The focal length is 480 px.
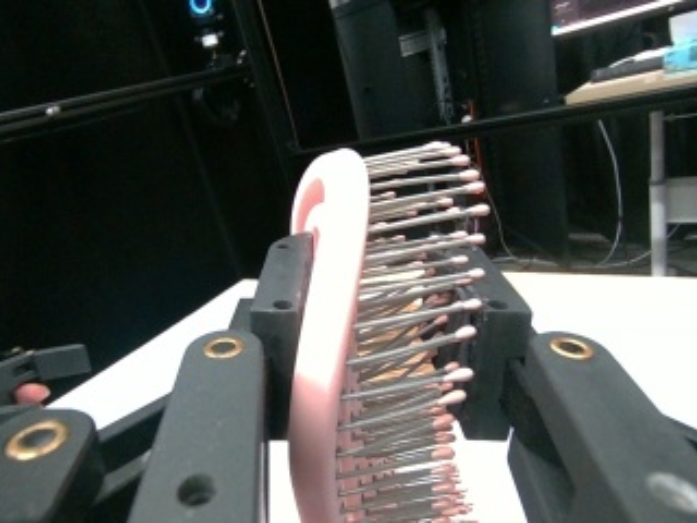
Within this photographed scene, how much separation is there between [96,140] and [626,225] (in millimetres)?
1701

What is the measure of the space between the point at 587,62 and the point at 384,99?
837 mm

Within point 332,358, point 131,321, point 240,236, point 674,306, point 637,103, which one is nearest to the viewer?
point 332,358

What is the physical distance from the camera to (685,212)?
1.529 metres

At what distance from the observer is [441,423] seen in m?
0.089

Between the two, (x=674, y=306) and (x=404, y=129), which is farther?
(x=404, y=129)

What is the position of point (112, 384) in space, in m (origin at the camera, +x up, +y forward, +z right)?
(-0.143, 0.537, -0.274)

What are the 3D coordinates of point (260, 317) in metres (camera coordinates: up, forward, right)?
(-0.009, 0.077, -0.014)

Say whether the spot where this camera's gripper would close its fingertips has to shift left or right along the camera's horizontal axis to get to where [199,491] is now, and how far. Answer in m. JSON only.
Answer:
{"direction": "left", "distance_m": 0.021}

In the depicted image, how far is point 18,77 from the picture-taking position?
1.065 metres

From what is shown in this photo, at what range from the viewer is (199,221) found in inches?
58.30

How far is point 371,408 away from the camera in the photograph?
8.8cm

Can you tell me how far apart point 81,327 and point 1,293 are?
20.7 cm

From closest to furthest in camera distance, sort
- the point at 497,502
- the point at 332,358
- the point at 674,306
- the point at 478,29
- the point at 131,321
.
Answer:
the point at 332,358 < the point at 497,502 < the point at 674,306 < the point at 131,321 < the point at 478,29

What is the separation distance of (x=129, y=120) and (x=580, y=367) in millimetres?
1431

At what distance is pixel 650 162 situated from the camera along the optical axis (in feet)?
5.049

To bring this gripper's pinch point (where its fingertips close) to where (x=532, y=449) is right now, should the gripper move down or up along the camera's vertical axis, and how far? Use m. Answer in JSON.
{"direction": "down", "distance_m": 0.023}

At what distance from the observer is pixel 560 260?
5.828 ft

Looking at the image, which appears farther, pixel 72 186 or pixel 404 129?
pixel 404 129

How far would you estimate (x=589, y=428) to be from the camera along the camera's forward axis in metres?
0.058

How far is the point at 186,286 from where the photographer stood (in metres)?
1.454

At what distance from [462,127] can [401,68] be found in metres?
0.539

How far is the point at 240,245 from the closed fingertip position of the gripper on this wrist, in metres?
1.549

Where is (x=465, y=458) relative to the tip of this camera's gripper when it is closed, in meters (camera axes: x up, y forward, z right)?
(-0.125, 0.205, 0.073)

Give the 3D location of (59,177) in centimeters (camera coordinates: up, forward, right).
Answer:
(20.9, 114.6, -71.8)

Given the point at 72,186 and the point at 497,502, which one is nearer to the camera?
the point at 497,502
